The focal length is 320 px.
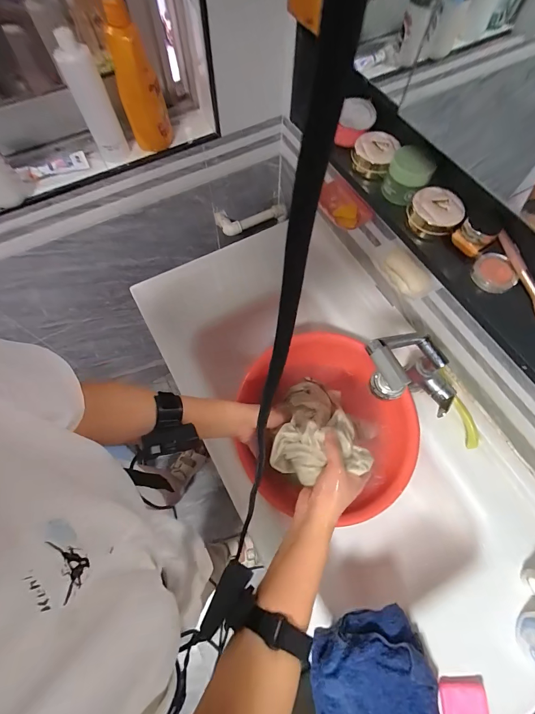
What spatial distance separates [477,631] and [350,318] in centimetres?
62.1

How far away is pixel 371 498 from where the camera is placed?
2.046 ft

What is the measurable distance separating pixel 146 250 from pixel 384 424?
31.61 inches

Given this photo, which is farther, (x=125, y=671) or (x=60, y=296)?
(x=60, y=296)

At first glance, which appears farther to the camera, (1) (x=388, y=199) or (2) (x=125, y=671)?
(1) (x=388, y=199)

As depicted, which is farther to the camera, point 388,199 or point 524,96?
point 524,96

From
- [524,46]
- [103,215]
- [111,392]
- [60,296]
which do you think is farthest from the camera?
[524,46]

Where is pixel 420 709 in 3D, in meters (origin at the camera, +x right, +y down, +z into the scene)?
(0.221, 0.510, 0.469)

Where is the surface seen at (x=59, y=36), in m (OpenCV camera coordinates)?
(-0.344, -0.529, 0.535)

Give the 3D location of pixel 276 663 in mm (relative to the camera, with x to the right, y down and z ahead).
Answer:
(9, 299, 316)

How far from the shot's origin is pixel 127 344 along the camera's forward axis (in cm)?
124.2

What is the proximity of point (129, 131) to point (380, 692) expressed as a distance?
1.227 metres

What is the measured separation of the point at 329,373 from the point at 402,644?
47.8 centimetres

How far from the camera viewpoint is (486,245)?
434 mm

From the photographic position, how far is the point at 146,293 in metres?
0.881

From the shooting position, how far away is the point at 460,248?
0.448 m

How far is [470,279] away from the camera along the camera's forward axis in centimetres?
45.7

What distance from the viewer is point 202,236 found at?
3.425 ft

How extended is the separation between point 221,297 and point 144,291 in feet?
0.681

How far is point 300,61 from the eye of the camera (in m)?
0.541

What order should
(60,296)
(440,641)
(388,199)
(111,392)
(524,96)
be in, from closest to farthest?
(111,392) → (388,199) → (440,641) → (60,296) → (524,96)

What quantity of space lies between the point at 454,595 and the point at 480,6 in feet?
4.954

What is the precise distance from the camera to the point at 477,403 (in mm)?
642
